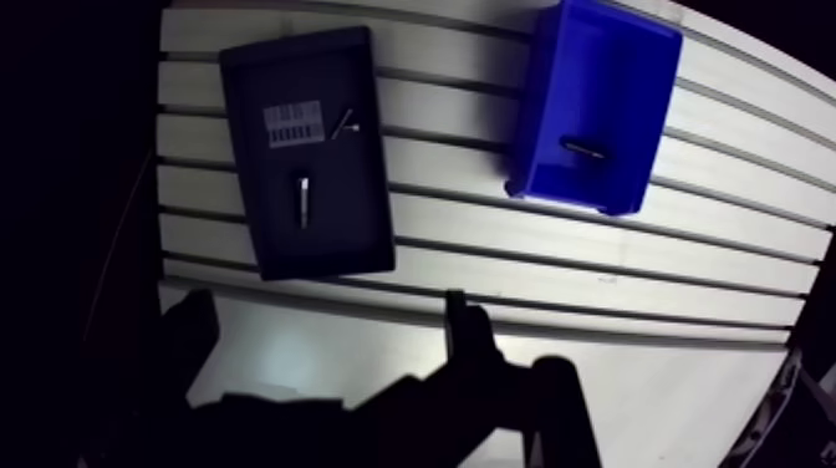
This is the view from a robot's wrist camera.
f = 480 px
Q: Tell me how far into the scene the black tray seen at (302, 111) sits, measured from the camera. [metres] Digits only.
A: 0.387
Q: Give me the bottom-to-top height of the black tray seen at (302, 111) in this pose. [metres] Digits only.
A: 0.034
